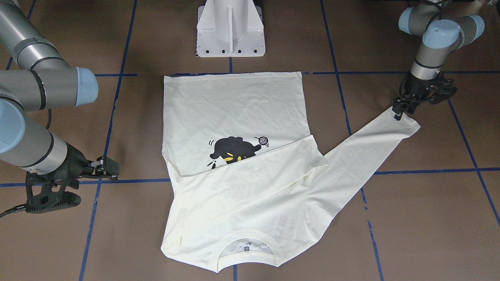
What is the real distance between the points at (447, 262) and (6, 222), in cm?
123.7
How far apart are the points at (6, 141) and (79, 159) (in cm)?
15.3
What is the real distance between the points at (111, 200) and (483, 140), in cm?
122.7
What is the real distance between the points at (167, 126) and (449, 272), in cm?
93.5
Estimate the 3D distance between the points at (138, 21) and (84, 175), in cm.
76.7
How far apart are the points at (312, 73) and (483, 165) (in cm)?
64.5
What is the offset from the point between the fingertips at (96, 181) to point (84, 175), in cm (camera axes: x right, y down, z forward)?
2.3, -2.5, -8.6
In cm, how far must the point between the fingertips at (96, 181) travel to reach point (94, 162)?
11.0
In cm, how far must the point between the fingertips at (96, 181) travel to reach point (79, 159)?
14.2
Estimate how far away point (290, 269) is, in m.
0.731
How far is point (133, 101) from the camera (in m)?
0.929
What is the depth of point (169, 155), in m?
0.843
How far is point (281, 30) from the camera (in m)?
1.106
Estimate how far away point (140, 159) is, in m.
0.845
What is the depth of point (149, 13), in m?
1.113
